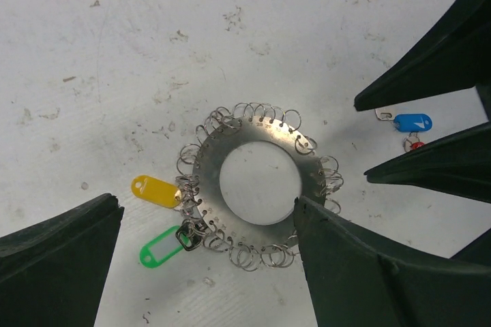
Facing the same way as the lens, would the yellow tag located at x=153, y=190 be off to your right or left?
left
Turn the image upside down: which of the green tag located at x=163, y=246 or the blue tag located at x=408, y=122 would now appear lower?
the blue tag
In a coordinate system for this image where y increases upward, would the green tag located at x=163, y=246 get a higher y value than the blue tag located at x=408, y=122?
no
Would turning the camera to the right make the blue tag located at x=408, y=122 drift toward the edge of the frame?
no
